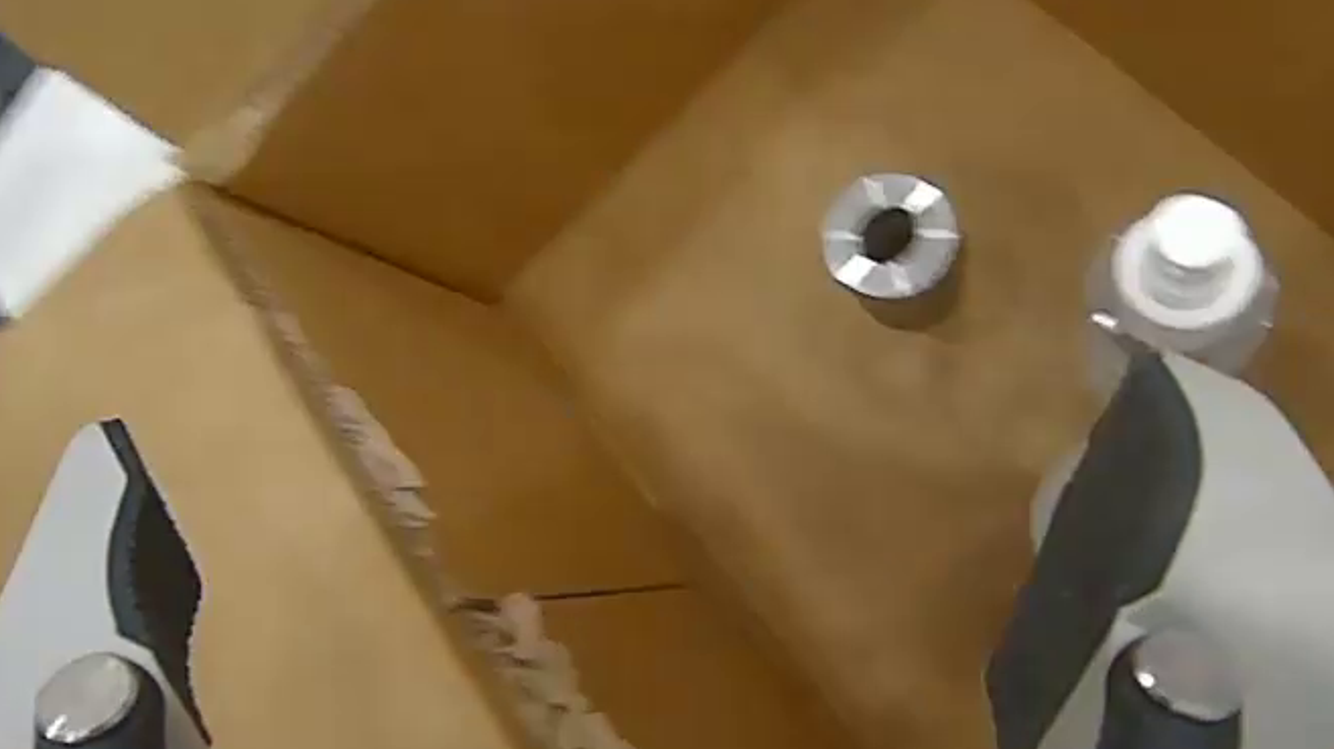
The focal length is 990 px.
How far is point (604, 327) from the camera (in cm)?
38.7
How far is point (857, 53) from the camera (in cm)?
36.6
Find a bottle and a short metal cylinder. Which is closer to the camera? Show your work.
Bottle: at (1188, 283), depth: about 19.3 cm
Short metal cylinder: at (892, 232), depth: about 30.4 cm
Compare the depths: 19.3 < 30.4
Closer to the camera: bottle
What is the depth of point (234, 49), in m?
0.265
